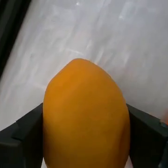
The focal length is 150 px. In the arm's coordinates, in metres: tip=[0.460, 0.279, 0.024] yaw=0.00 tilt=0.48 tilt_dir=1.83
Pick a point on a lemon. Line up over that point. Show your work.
Lemon: at (85, 117)
Where the gripper would land: (85, 111)
Gap right in the picture: about 0.002 m
Gap up in the picture: about 0.000 m
Picture right, in the arm's axes = (cos(yaw), sin(yaw)) = (cos(0.00), sin(0.00)) = (1.000, 0.000)
Picture up, in the arm's axes = (-sin(yaw), cos(yaw)) = (0.000, 1.000)
Move = gap right * picture right + gap up * picture up = 0.002 * (1.000, 0.000) + 0.000 * (0.000, 1.000) = (0.002, 0.000) m
Goal = tip + move = (0.460, 0.279) + (0.002, 0.000) = (0.462, 0.279) m
Length of the move = sqrt(0.002^2 + 0.000^2) = 0.002 m
Already lined up (within 0.02 m)? 0.002 < 0.02, so yes
